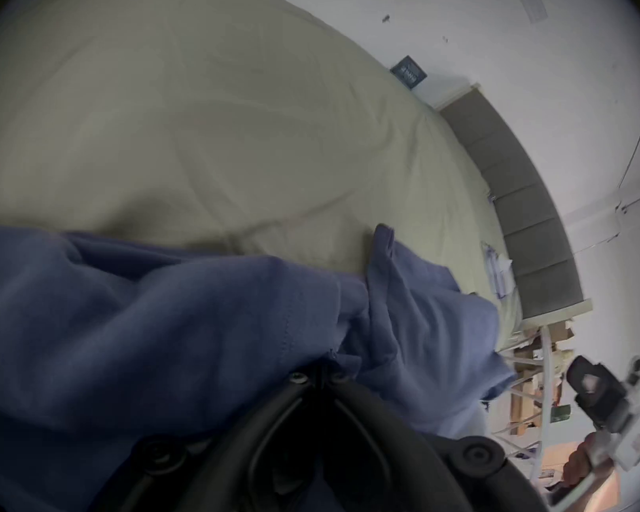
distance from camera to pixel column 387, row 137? 11 inches
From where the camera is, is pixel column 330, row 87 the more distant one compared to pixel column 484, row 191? no
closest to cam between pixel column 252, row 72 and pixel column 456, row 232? pixel column 252, row 72
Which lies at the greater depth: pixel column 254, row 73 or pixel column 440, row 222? pixel column 440, row 222
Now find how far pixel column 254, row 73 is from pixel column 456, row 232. 14 inches
